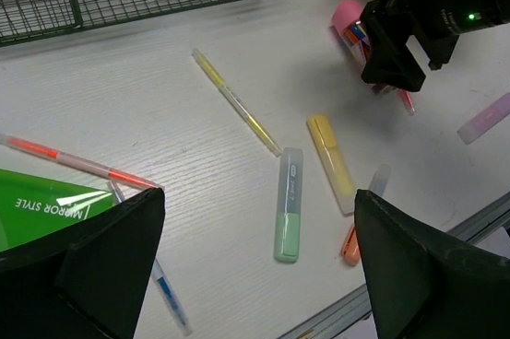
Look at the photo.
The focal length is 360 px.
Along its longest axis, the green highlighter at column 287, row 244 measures twelve centimetres.
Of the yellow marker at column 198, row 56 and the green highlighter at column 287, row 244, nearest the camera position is the green highlighter.
